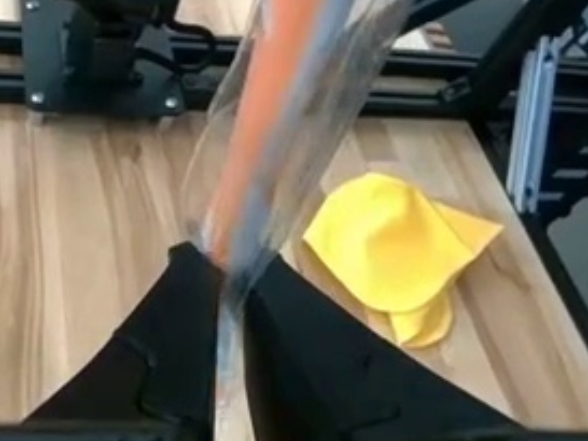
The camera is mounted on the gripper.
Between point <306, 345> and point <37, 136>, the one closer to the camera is point <306, 345>.
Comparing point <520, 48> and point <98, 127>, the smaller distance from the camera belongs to point <98, 127>.
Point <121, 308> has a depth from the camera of 46 cm.
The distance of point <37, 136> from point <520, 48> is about 42 cm.
